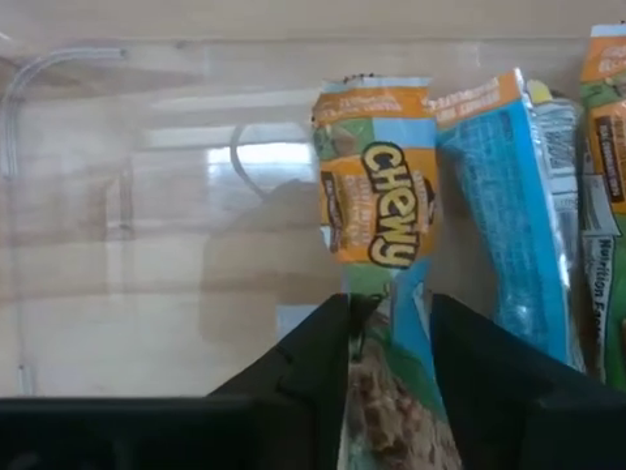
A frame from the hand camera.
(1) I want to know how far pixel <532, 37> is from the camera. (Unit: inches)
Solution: I'd say 5.1 inches.
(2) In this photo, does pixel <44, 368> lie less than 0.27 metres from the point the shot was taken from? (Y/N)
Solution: Y
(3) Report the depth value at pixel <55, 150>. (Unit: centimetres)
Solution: 14.6 centimetres, roughly.
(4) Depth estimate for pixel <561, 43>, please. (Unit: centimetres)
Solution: Roughly 12.9 centimetres.
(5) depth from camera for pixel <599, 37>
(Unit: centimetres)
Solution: Somewhere near 10.8 centimetres.
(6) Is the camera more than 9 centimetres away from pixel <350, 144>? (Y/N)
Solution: Y
